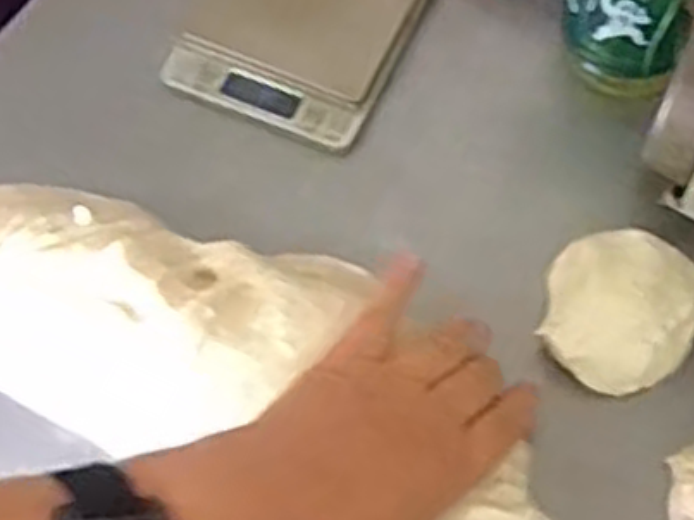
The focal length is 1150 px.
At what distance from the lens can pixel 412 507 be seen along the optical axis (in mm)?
437

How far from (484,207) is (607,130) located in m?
0.08

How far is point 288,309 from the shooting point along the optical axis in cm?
48.6

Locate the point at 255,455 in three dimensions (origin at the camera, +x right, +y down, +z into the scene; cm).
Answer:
(-3.1, 6.7, 40.4)

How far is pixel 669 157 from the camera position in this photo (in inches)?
19.85

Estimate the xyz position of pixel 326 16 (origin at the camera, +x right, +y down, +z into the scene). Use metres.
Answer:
(-0.010, -0.127, 0.603)

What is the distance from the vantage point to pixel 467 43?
60.1cm

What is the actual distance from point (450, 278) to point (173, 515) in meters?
0.24

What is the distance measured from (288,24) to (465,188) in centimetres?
12.7

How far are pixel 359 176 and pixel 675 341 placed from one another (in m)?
0.18

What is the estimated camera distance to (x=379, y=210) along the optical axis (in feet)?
1.91

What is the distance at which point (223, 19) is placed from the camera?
0.61 m

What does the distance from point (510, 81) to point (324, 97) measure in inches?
3.85

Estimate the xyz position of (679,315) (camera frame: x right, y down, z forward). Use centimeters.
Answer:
(14.9, 2.5, 50.2)

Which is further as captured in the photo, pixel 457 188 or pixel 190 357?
pixel 457 188

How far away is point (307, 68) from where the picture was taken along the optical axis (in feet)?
1.95

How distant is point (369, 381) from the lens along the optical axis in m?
0.45

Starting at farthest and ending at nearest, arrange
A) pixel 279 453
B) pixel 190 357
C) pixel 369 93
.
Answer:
pixel 369 93 > pixel 190 357 > pixel 279 453

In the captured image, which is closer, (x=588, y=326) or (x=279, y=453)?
(x=279, y=453)

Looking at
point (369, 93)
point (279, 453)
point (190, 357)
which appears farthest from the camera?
point (369, 93)

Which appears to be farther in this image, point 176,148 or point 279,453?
point 176,148

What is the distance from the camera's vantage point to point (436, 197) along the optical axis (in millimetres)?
584
